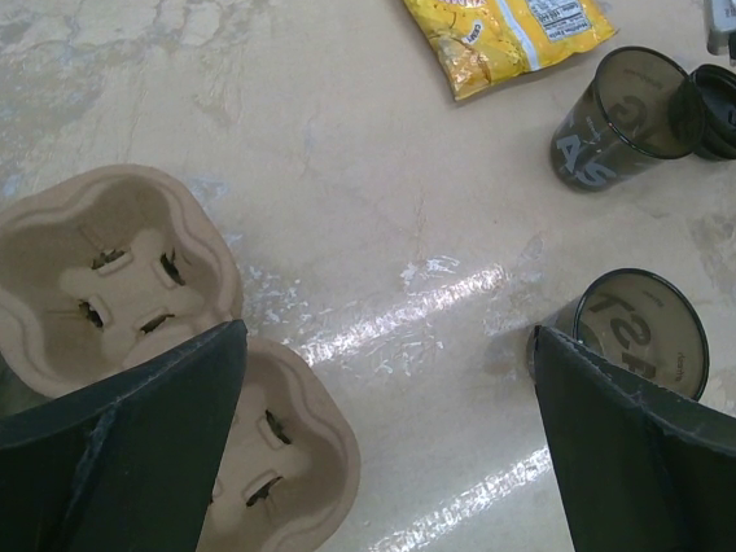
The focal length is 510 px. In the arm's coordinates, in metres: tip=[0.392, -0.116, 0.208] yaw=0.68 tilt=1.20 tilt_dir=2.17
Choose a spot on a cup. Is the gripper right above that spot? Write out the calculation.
Cup: at (635, 118)
Going straight down, the gripper lands at: (335, 389)
Gap right in the image: about 0.222 m
Gap up in the image: about 0.210 m
Image right, in the arm's axes = (cos(yaw), sin(yaw)) = (cos(0.68), sin(0.68)) = (0.778, 0.629)
Image up, in the arm's axes = (-sin(yaw), cos(yaw)) = (-0.629, 0.778)
Move = gap right * image right + gap up * image up = 0.222 * (0.778, 0.629) + 0.210 * (-0.629, 0.778) = (0.041, 0.303) m
New position = tip + move = (0.392, -0.116) + (0.041, 0.303) = (0.433, 0.187) m
Length of the move = sqrt(0.041^2 + 0.303^2) = 0.306 m
Lined up (within 0.02 m)? 0.306 >= 0.02, so no
